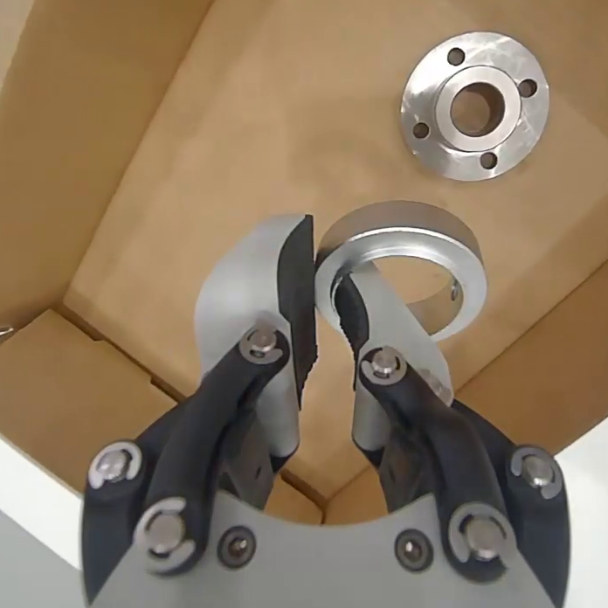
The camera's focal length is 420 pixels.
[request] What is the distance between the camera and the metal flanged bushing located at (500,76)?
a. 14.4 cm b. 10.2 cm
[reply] a
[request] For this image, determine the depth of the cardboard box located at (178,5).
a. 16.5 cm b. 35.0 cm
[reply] a
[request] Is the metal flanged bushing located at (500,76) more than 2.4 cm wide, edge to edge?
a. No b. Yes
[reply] b
